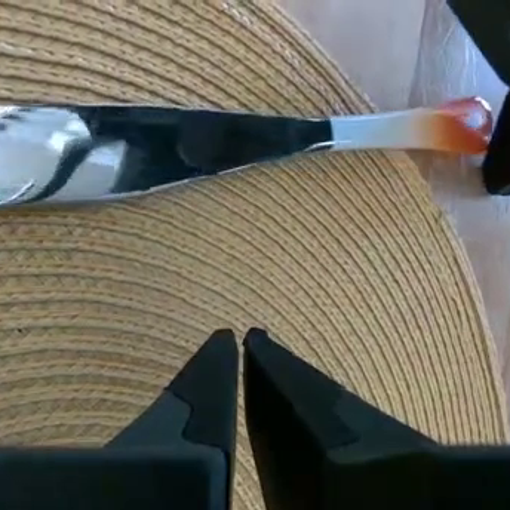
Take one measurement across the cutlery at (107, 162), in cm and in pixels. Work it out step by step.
Actual size ≈ 2.1 cm
Edges: (107, 106), (108, 199)
Size in the image = √((108 - 107)² + (199 - 106)²) = 93 px
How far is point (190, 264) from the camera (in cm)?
11.9
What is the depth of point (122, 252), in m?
0.11
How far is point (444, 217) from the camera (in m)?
0.18
